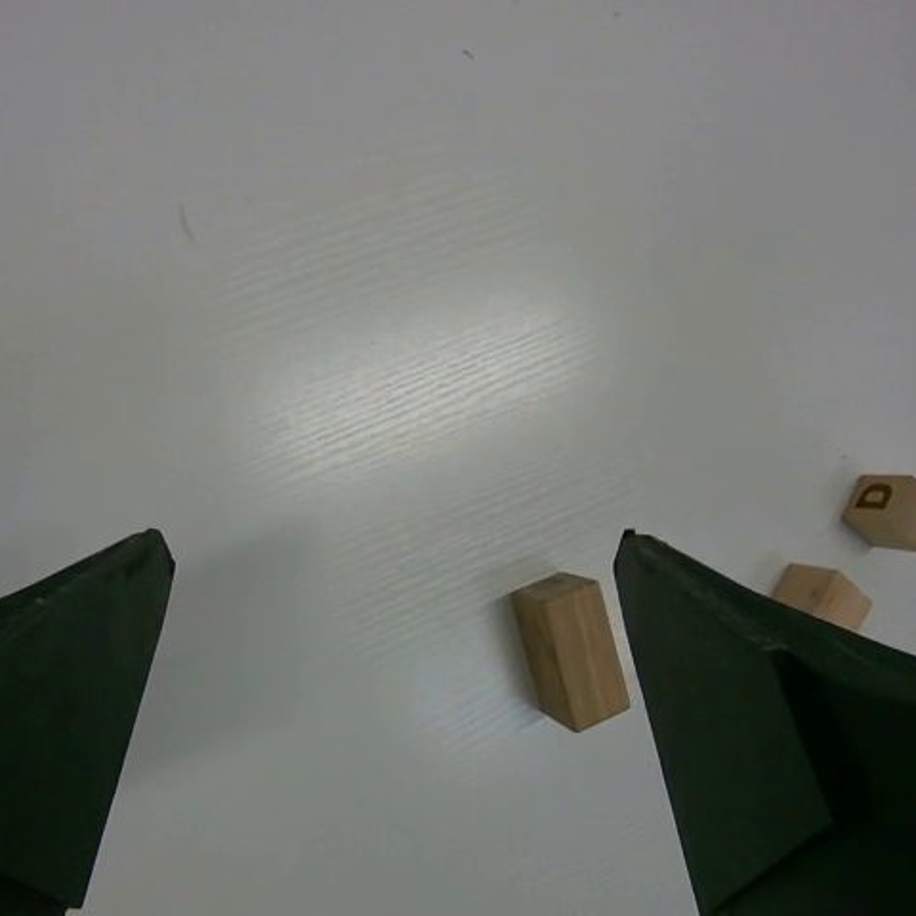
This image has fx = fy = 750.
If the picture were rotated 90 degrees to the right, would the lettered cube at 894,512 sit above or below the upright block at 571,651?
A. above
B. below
B. below
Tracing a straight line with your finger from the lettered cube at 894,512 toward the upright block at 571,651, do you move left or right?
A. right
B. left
B. left
